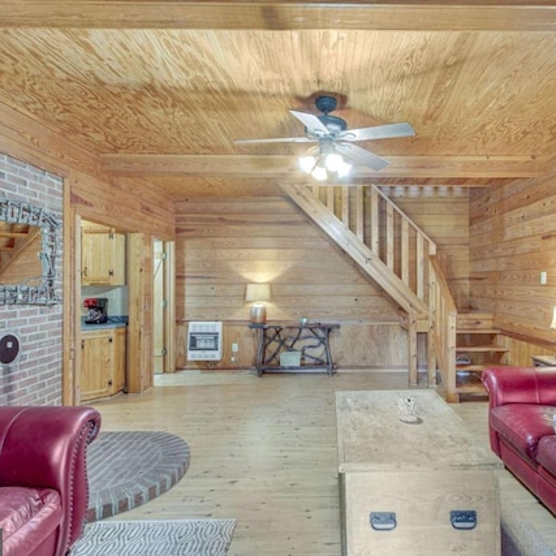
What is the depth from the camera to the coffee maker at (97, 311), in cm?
490.2
